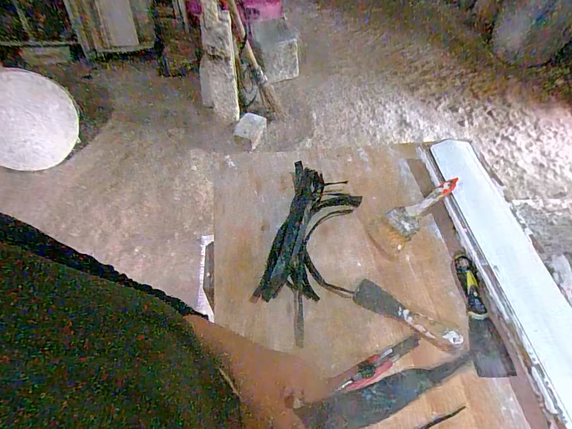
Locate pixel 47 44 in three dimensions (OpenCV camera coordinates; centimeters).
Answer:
(-144.6, -103.1, 206.6)

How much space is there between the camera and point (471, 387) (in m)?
0.49

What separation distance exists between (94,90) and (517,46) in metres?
2.68

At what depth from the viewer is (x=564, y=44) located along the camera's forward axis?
2.09 meters

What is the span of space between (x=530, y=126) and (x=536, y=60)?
0.55m

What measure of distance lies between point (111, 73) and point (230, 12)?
1047mm

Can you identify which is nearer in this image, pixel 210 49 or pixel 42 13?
pixel 210 49

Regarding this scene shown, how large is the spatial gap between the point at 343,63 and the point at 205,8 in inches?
44.82

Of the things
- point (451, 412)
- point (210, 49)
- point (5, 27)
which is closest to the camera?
point (451, 412)

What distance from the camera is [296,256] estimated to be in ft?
1.99

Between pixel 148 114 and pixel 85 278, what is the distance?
6.305 ft

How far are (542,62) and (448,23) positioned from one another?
2.148 feet

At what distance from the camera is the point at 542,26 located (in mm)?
2142

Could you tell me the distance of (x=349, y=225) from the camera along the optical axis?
64.6 cm

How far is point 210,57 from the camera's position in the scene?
161.4cm

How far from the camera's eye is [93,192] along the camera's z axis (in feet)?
5.50

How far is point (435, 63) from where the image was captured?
2.23 meters

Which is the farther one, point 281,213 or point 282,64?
point 282,64

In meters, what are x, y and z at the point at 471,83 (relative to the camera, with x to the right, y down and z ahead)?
(1.147, -0.808, 2.107)

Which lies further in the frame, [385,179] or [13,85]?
[13,85]

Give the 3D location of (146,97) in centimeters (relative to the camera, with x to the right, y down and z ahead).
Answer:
(-84.5, -70.6, 206.4)

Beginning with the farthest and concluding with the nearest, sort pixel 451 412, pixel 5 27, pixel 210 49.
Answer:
pixel 5 27
pixel 210 49
pixel 451 412

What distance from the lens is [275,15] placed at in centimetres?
208.5
